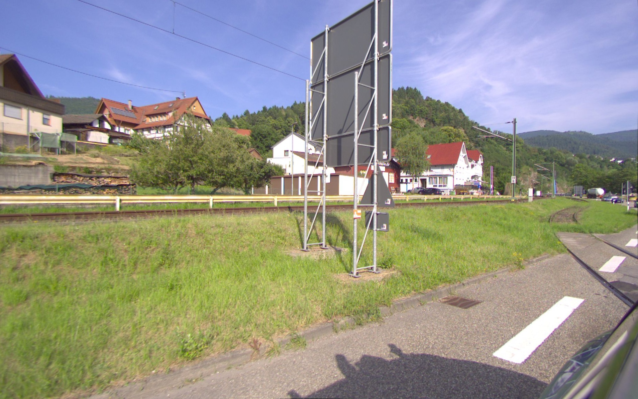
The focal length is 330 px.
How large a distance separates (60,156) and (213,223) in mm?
35982

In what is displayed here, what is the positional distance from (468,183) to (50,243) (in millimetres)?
74145

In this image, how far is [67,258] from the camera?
177 inches

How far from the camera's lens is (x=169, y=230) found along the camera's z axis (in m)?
5.98

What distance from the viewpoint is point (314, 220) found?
847cm

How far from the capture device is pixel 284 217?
8047 millimetres

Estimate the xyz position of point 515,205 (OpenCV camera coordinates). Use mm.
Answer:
(15434, 769, 25334)

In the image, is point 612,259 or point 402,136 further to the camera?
point 402,136

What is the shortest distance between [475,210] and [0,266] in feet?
56.0

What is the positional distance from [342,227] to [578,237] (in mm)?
10524

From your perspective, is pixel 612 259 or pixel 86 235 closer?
pixel 86 235

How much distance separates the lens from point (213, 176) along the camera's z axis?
2544cm

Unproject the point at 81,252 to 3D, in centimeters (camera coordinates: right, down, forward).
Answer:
(-329, 77, 465)

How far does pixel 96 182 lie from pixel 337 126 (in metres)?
18.6

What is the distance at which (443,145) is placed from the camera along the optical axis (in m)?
76.0

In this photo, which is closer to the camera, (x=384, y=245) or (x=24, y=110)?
(x=384, y=245)

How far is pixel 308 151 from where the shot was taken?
262 inches

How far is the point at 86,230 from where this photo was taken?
518 cm

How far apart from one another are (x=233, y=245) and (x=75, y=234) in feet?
7.87

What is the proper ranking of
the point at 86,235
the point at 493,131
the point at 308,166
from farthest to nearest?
the point at 493,131 → the point at 308,166 → the point at 86,235

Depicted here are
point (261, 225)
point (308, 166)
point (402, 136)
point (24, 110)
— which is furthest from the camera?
point (402, 136)

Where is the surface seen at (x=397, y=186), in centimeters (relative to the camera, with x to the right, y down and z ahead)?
(1551, -160, 6166)

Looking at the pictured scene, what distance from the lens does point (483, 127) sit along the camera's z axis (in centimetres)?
3195
